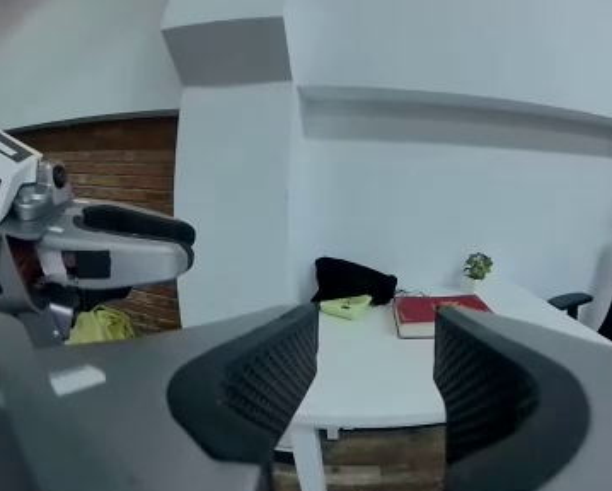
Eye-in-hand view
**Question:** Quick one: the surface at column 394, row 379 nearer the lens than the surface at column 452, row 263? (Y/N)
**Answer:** Y

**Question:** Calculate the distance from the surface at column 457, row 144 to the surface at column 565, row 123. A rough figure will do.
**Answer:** 0.54 m

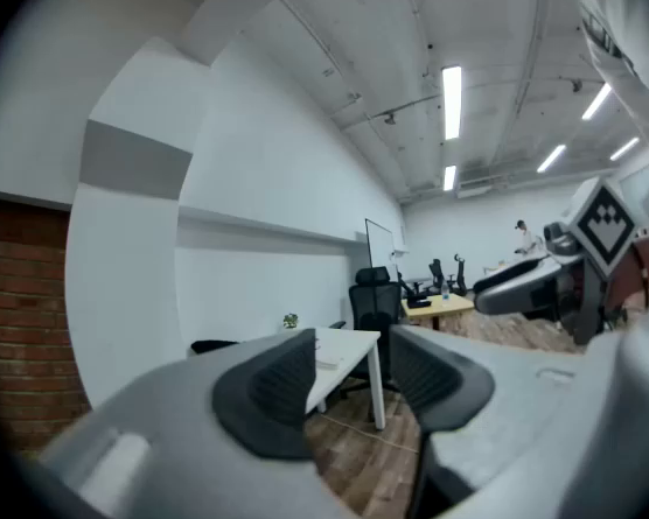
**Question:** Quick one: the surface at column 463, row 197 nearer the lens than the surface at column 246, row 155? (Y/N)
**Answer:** N

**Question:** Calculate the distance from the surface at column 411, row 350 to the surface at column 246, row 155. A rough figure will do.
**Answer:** 1.11 m

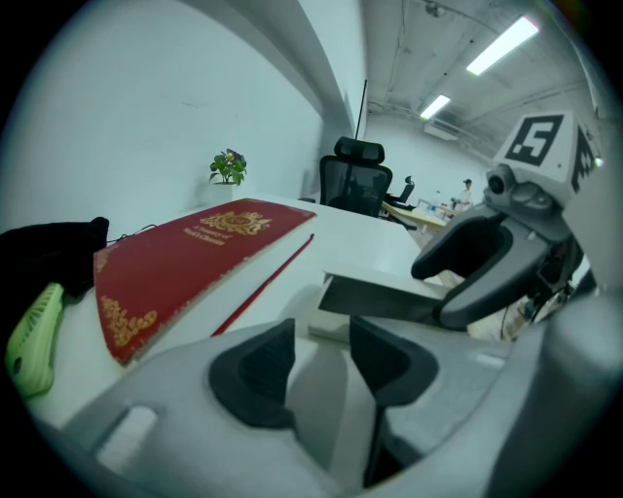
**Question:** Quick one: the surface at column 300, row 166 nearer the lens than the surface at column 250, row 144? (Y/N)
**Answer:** N

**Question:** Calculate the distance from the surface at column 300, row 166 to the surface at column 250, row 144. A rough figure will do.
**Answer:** 0.47 m

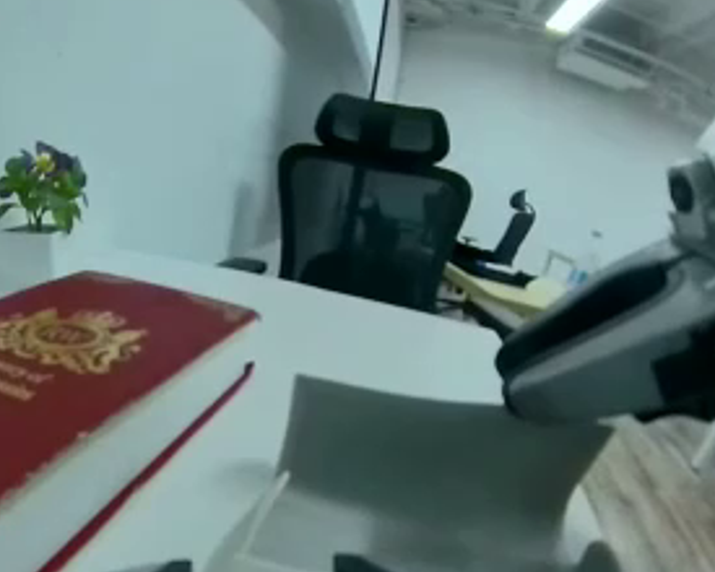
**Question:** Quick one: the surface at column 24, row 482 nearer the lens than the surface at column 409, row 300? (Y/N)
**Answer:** Y

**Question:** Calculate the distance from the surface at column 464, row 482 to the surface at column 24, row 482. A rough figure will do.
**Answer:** 0.18 m

